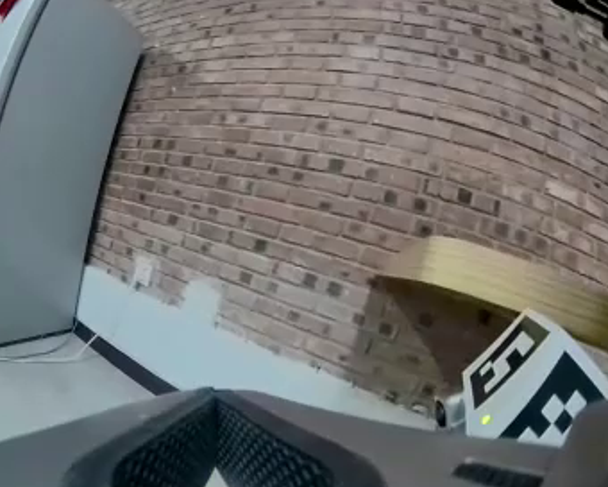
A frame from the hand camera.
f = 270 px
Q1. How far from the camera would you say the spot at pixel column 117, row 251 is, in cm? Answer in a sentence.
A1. The distance from the camera to the spot at pixel column 117, row 251 is 97 centimetres.

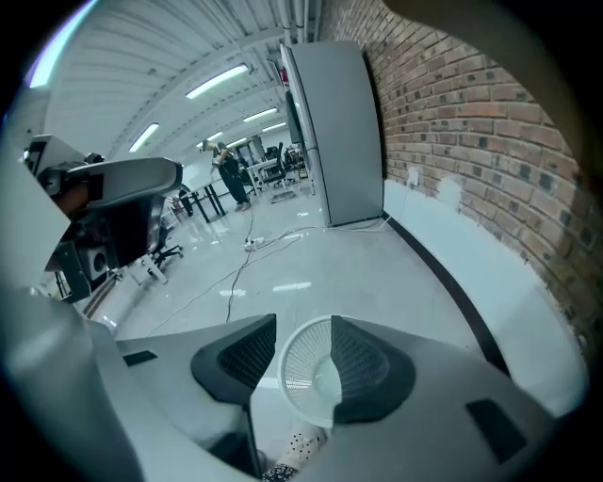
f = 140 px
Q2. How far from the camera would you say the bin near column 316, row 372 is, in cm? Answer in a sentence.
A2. The distance from the camera to the bin near column 316, row 372 is 43 centimetres.

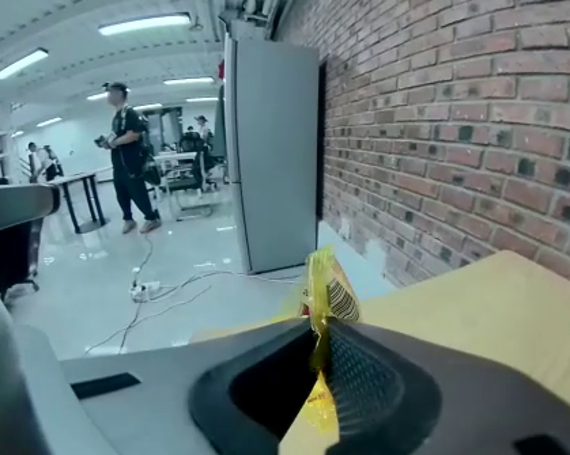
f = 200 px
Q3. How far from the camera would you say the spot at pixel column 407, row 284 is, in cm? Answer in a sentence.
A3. The distance from the camera to the spot at pixel column 407, row 284 is 69 centimetres.

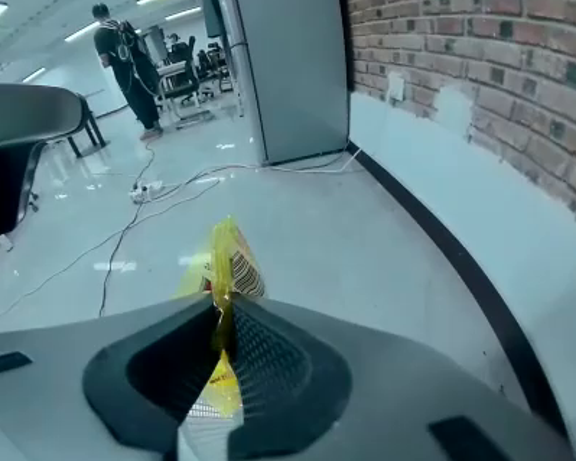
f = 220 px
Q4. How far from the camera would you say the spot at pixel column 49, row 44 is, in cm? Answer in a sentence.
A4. The distance from the camera to the spot at pixel column 49, row 44 is 167 centimetres.

